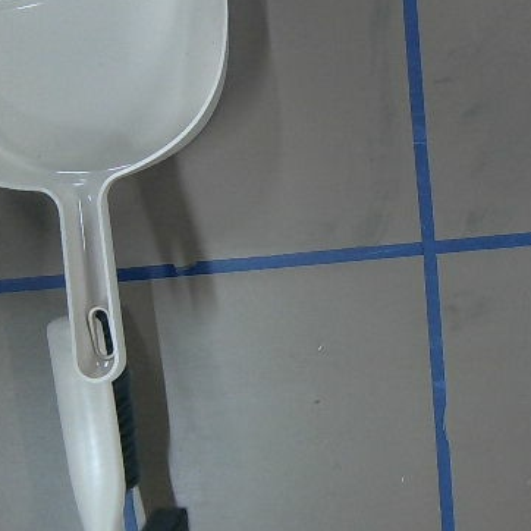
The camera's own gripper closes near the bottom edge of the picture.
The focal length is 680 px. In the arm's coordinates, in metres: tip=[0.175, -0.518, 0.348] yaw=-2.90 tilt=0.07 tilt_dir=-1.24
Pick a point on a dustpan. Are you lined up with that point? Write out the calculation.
Dustpan: at (77, 69)
Spot straight below the gripper: (368, 341)
Error right in the picture ≈ -0.207 m
Error up in the picture ≈ 0.201 m
Picture right, in the arm's axes = (cos(yaw), sin(yaw)) = (cos(-2.90), sin(-2.90)) = (-0.971, -0.239)
Picture up, in the arm's axes = (-sin(yaw), cos(yaw)) = (0.239, -0.971)
Move = error right · picture right + error up · picture up = -0.207 · (-0.971, -0.239) + 0.201 · (0.239, -0.971) = (0.249, -0.146) m
Target = tip + move = (0.175, -0.518) + (0.249, -0.146) = (0.424, -0.664) m
Distance to move = √(0.249² + (-0.146)²) = 0.289 m
Lined up (within 0.02 m)? 0.289 ≥ 0.02, so no
